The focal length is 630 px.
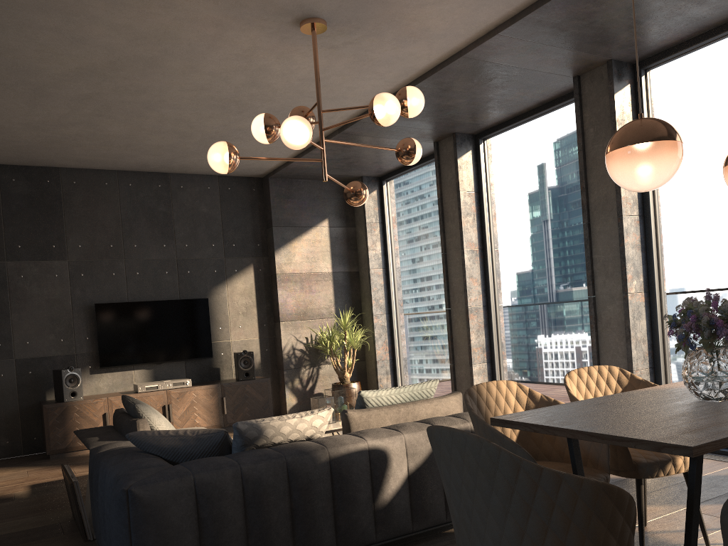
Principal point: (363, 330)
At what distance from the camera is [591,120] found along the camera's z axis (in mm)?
5056

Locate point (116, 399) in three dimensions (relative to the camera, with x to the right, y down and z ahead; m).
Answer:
(-2.59, 0.72, 6.56)

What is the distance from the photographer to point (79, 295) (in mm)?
6885

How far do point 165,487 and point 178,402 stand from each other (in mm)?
4536

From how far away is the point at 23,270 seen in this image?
6.62m

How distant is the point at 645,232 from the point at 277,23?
3170 mm

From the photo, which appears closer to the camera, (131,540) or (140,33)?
(131,540)

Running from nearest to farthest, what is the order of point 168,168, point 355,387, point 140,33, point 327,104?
point 140,33, point 327,104, point 168,168, point 355,387

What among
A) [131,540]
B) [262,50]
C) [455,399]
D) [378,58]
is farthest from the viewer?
[378,58]

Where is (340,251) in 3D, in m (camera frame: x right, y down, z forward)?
(-0.31, -1.05, 8.31)

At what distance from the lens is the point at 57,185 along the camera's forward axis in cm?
680

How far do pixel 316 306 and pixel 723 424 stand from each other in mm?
6512

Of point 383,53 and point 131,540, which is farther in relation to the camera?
point 383,53

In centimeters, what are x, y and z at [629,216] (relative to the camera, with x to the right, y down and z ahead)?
(206, -89, 488)

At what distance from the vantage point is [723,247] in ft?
14.7

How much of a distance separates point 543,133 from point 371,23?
2429 mm

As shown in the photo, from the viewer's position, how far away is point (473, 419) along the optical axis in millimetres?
2599

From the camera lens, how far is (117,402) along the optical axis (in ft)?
21.5

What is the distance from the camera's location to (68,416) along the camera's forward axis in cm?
633

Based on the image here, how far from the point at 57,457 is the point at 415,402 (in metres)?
4.45

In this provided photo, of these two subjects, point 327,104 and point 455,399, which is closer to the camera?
point 455,399

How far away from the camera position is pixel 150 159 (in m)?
6.79

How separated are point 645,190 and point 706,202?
9.76ft
